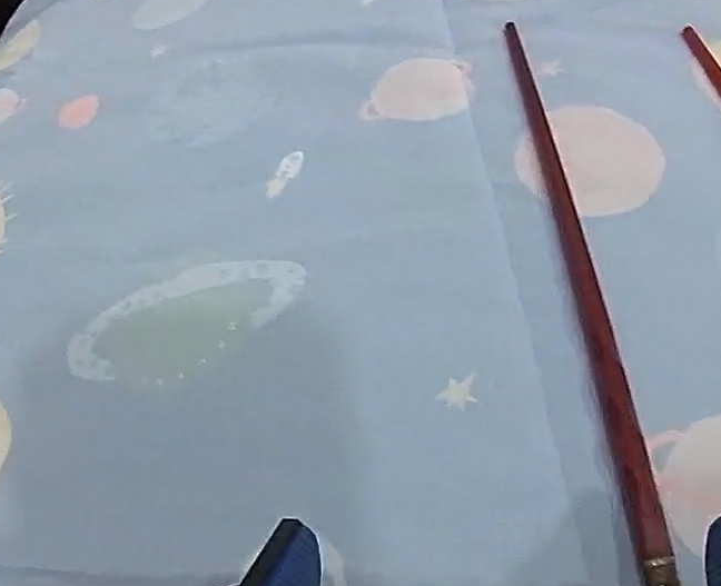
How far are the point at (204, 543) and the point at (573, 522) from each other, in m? Approximately 0.087 meters.
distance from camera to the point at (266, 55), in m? That's 0.264 meters.
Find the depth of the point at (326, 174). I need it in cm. About 21.6 centimeters.
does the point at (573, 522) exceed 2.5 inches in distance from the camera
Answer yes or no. Yes
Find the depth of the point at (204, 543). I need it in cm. 15.4 centimeters, roughly.
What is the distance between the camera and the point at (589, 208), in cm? 19.0 centimeters, roughly.
